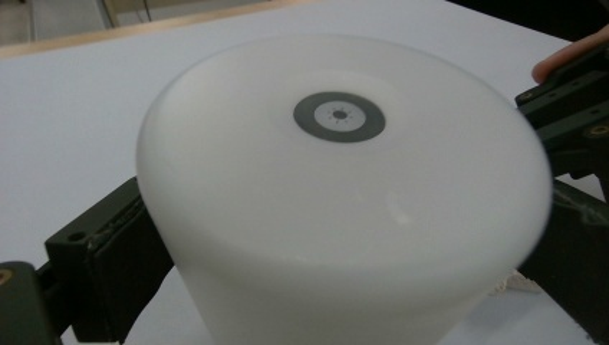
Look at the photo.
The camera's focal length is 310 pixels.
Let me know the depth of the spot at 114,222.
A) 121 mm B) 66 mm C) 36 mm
B

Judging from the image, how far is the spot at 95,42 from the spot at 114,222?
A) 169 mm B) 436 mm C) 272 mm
B

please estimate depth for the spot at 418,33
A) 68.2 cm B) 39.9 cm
B

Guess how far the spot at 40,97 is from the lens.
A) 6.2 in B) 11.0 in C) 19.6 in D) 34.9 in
B

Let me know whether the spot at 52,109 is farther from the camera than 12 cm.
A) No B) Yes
B

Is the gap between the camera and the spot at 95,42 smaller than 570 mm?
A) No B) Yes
B

